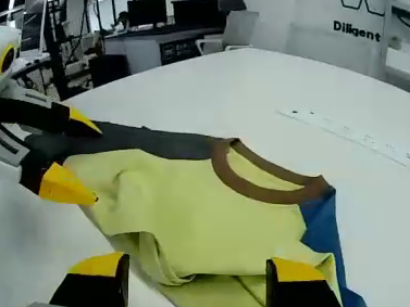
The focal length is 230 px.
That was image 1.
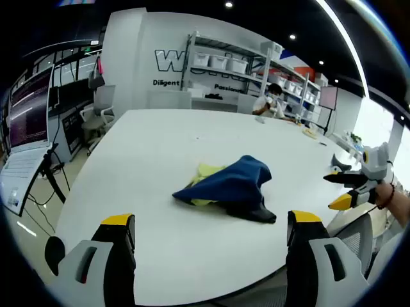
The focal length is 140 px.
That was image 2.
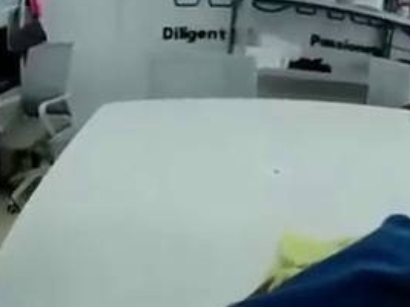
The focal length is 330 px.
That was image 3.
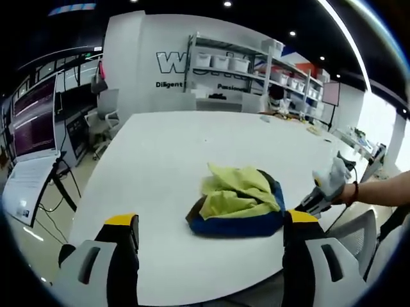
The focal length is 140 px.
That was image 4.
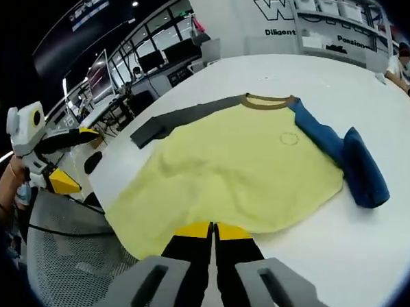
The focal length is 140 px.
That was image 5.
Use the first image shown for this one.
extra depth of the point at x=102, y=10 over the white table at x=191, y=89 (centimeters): 414.8
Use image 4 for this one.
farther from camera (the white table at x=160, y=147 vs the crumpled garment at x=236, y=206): white table
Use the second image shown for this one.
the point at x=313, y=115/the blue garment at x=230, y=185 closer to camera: blue garment at x=230, y=185
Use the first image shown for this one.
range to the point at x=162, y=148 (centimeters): 29.7
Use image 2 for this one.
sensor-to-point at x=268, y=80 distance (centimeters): 259.1
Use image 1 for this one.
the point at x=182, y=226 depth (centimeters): 19.0
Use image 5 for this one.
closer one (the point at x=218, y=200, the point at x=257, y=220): point at x=257, y=220
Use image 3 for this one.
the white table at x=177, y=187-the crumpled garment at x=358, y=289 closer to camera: crumpled garment
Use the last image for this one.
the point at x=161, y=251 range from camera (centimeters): 15.7
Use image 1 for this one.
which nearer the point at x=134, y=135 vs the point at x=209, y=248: point at x=209, y=248
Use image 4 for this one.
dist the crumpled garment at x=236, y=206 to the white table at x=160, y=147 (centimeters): 41.1
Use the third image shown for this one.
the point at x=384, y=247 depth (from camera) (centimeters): 25.5
